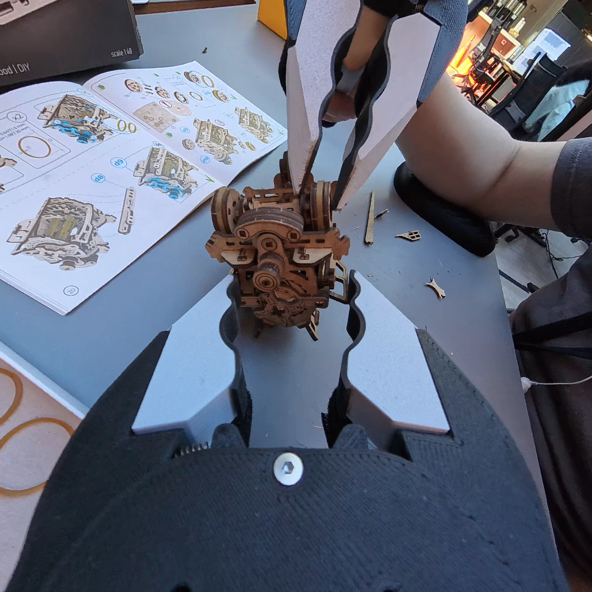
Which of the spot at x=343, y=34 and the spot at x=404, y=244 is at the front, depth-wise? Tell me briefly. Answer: The spot at x=343, y=34 sits closer.
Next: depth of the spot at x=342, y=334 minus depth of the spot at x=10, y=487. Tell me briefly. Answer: The spot at x=342, y=334 is 10.3 cm farther back.
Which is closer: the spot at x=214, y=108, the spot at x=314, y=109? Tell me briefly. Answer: I'd say the spot at x=314, y=109.
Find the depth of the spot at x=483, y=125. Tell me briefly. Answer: The spot at x=483, y=125 sits about 30.3 cm away.
